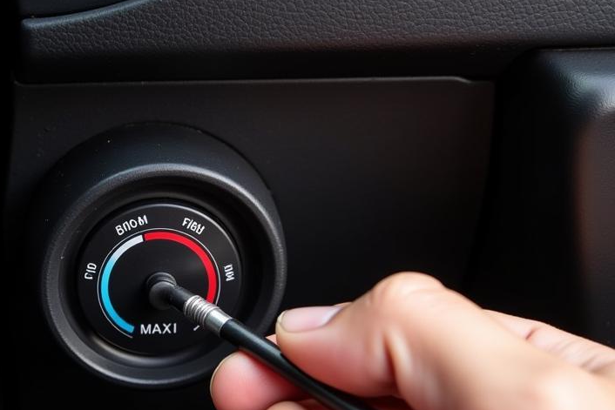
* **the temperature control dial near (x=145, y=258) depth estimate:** 0.412 m
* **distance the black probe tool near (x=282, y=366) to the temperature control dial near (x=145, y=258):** 0.071 m
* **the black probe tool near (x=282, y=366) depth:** 0.356 m
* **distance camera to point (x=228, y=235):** 0.418 m
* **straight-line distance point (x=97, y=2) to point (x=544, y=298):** 0.157 m
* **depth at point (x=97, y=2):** 0.391 m
